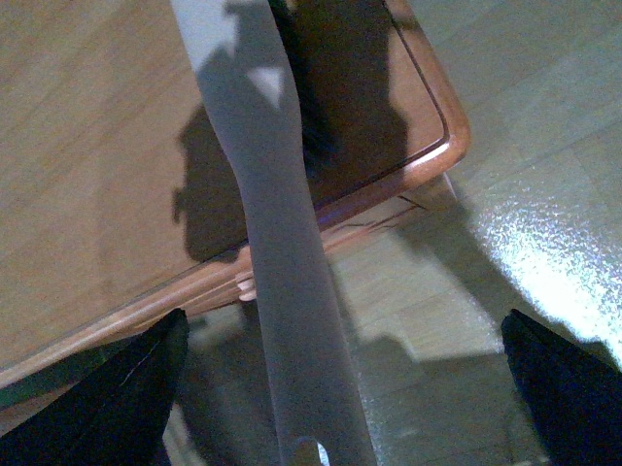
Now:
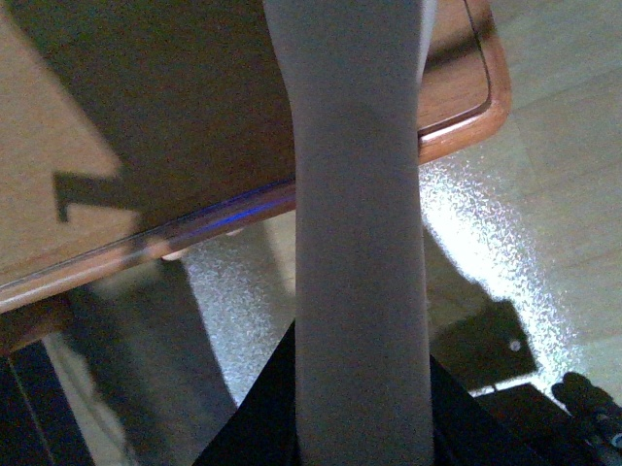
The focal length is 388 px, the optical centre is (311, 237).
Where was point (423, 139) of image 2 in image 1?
[404, 169]
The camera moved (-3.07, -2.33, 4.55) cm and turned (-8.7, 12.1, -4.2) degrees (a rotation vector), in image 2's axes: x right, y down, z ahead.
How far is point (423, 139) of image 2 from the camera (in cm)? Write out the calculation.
Same point in image 1: (404, 169)
Lens distortion: small
Without the rotation = (404, 169) rotated by (8.7, -12.1, 4.2) degrees = (329, 113)
Parallax in x = 329 - 423 = -94 px
Pixels from centre = 329 - 311 = 18 px
Depth = (focal length × move right - pixels from centre × move ahead) / parallax = (388 × (-3.07) - 18 × 4.55) / (-94) = (-1191.16 - 81.9) / (-94) = -1273.06 / (-94) = 13.5 cm
